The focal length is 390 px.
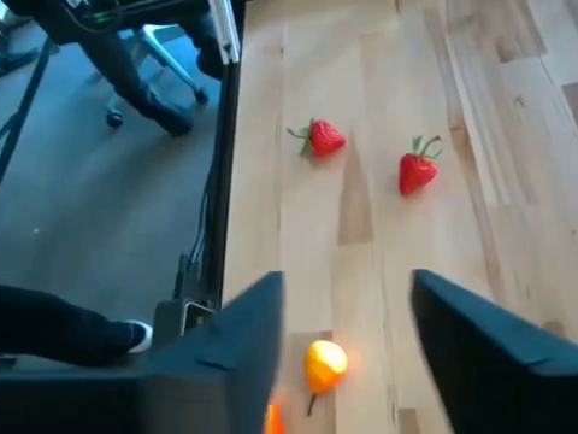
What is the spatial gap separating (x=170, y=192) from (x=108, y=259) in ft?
1.030

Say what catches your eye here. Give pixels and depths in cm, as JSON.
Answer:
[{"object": "yellow-orange pear-shaped fruit", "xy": [325, 361], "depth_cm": 26.4}]

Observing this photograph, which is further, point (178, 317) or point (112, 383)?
point (178, 317)

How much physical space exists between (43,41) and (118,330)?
5.985 ft

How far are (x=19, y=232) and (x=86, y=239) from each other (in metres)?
0.327

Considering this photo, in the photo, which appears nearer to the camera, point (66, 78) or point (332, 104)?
point (332, 104)

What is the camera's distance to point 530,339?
63 mm

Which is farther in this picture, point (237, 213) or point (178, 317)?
point (237, 213)

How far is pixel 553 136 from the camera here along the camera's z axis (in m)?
0.313

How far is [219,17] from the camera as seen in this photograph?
1.484 ft

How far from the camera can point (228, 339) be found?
67mm

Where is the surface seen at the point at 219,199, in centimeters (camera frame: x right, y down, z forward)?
(-6.5, -1.7, 37.8)

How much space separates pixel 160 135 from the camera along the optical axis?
5.270ft

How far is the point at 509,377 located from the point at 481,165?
0.977 ft

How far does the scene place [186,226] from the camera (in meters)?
1.374

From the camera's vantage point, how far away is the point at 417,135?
0.349m

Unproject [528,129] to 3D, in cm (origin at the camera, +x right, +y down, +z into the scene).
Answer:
(20.8, -7.6, 32.2)

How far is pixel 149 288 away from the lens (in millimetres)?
1302
